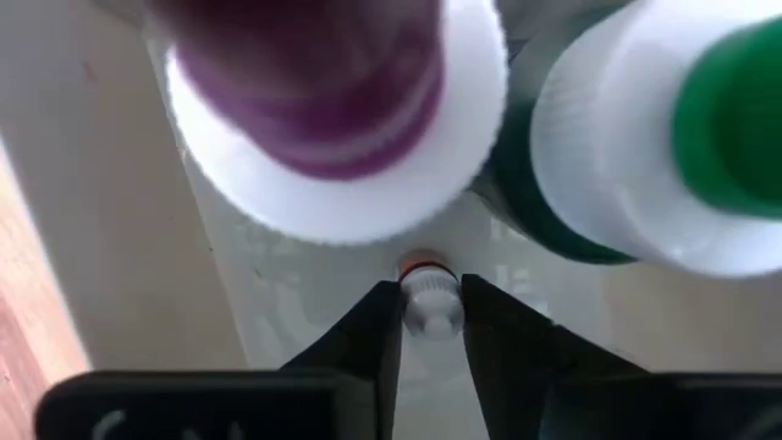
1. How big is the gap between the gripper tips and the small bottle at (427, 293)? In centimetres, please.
1.6cm.
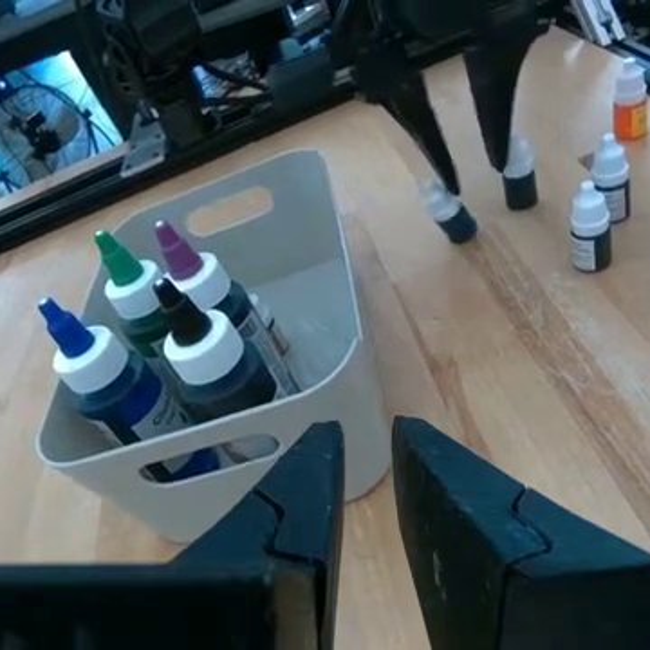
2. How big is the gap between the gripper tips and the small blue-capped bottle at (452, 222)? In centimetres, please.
26.2cm.
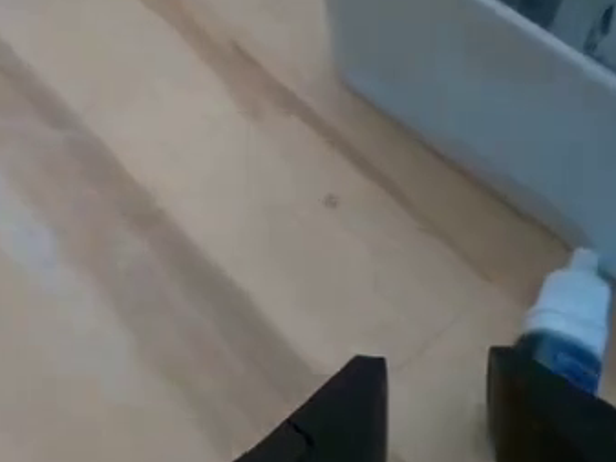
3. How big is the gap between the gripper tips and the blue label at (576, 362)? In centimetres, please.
3.1cm.
